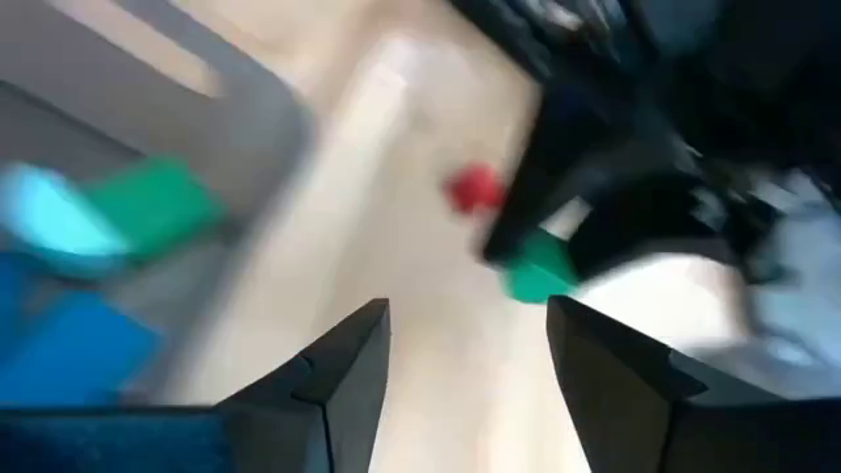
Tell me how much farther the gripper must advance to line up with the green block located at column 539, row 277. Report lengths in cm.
6.1 cm.

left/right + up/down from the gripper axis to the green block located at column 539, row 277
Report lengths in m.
It's 0.036 m to the right and 0.020 m down in the gripper's frame.

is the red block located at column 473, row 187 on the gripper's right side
yep

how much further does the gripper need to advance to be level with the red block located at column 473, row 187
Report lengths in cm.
Roughly 19.2 cm.

